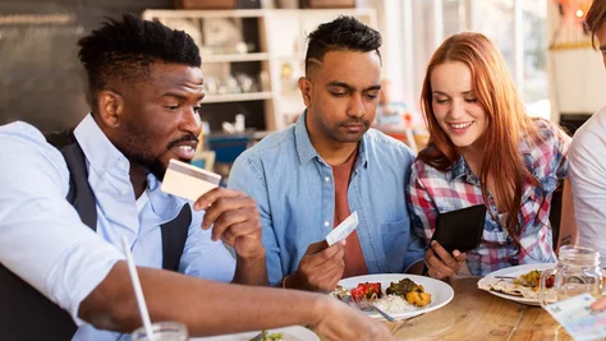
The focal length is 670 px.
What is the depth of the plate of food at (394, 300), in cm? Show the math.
Endpoints: (333, 292), (454, 292)
Physical size ≈ 33.5 cm
Size in pixels = 454 - 333 = 121 px
Distance from the camera = focal length × physical size / size in pixels = 670 × 33.5 / 121 = 185.5 cm
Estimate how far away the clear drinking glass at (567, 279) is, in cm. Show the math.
Endpoints: (540, 278), (603, 278)
Physical size ≈ 15.2 cm
Size in pixels = 603 - 540 = 63 px
Distance from the camera = focal length × physical size / size in pixels = 670 × 15.2 / 63 = 161.7 cm
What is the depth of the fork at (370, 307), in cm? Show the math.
Endpoints: (340, 300), (394, 317)
Physical size ≈ 15.0 cm
Size in pixels = √((394 - 340)² + (317 - 300)²) = 57 px
Distance from the camera = focal length × physical size / size in pixels = 670 × 15.0 / 57 = 176.3 cm
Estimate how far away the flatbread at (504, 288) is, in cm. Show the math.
Endpoints: (478, 283), (538, 291)
Physical size ≈ 16.3 cm
Size in pixels = √((538 - 478)² + (291 - 283)²) = 61 px
Distance from the camera = focal length × physical size / size in pixels = 670 × 16.3 / 61 = 179.0 cm
